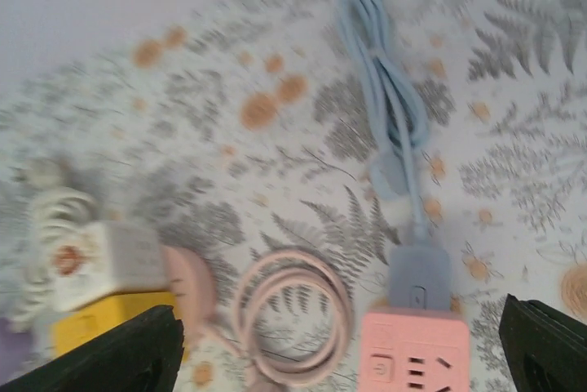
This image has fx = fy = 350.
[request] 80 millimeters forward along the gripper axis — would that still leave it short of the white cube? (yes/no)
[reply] Yes
